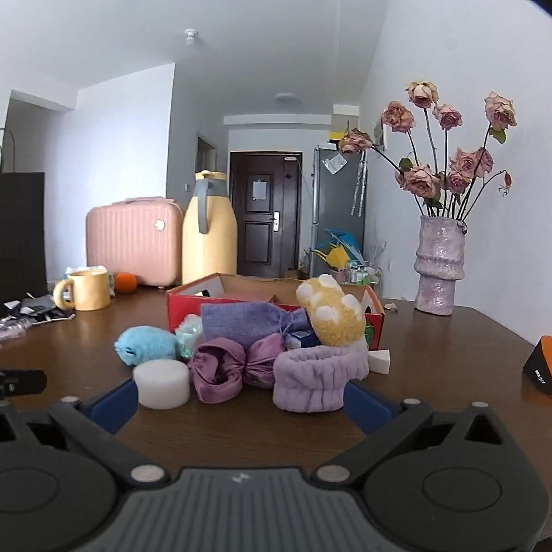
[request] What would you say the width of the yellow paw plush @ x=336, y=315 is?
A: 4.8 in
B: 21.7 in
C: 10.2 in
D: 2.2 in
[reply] D: 2.2 in
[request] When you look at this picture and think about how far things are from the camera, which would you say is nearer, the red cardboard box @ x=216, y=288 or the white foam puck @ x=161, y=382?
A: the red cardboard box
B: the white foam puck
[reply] B: the white foam puck
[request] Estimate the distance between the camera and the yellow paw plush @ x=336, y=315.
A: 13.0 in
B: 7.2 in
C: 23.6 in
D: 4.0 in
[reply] A: 13.0 in
